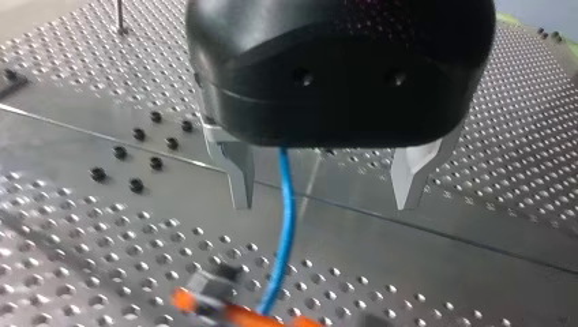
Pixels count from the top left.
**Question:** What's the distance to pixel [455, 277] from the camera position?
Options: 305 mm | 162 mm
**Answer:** 305 mm

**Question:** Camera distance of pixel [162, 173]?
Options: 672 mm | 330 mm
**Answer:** 330 mm

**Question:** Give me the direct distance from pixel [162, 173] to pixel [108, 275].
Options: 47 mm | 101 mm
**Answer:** 101 mm

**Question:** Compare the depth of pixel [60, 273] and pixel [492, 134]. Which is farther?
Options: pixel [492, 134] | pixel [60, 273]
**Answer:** pixel [492, 134]

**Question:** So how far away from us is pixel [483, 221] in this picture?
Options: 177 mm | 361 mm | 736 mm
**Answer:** 361 mm

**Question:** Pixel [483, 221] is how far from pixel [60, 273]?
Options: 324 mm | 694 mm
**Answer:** 324 mm

